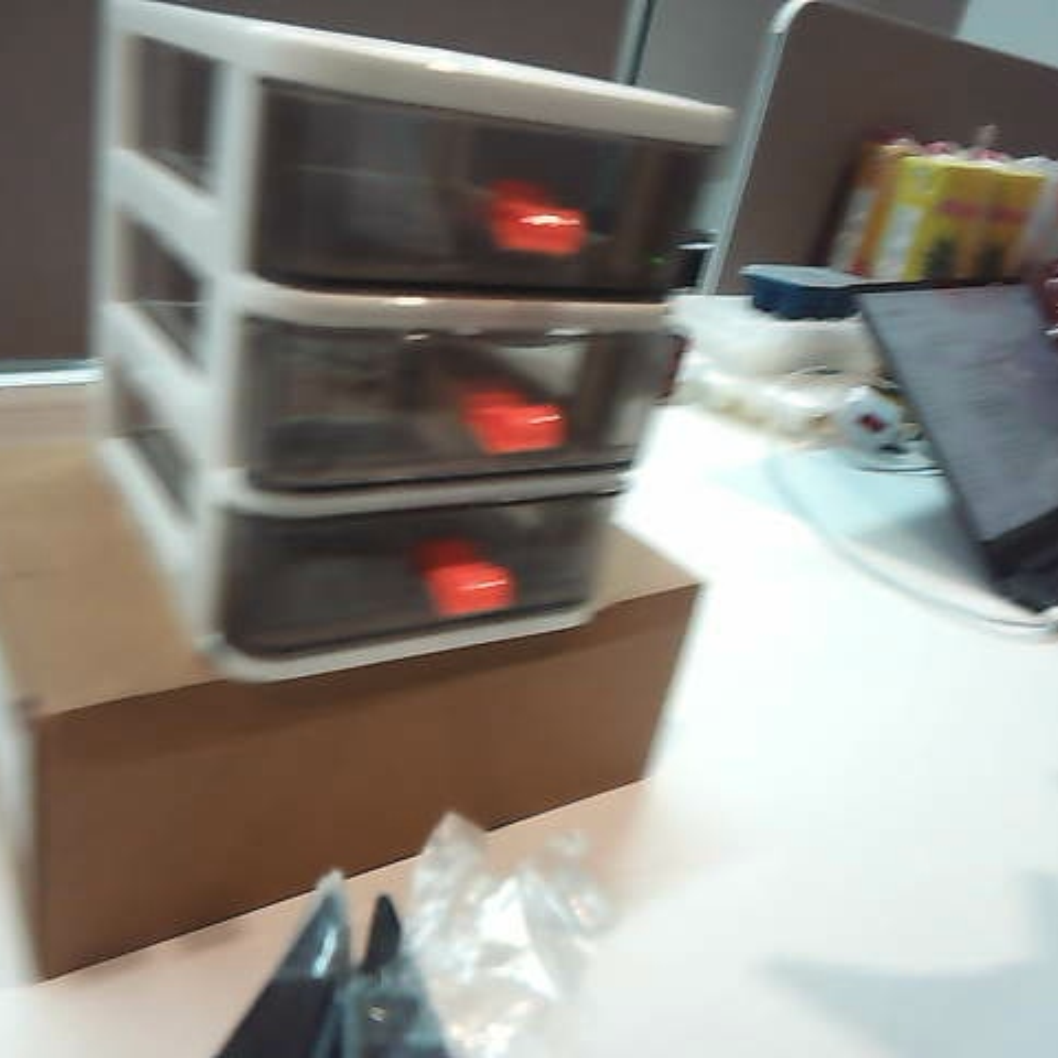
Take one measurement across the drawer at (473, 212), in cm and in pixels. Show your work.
Real size ≈ 4.0 cm
Edge pixels: (462, 288), (487, 118)
Size in pixels = √((487 - 462)² + (288 - 118)²) = 172 px
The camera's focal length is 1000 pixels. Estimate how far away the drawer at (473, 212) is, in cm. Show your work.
Distance from the camera = focal length × real size / size in pixels = 1000 × 4.0 / 172 = 23.3 cm
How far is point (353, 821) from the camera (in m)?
0.326
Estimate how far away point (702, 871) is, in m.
0.364
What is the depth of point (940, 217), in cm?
93.9
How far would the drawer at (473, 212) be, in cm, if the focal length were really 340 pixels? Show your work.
Distance from the camera = focal length × real size / size in pixels = 340 × 4.0 / 172 = 7.9 cm
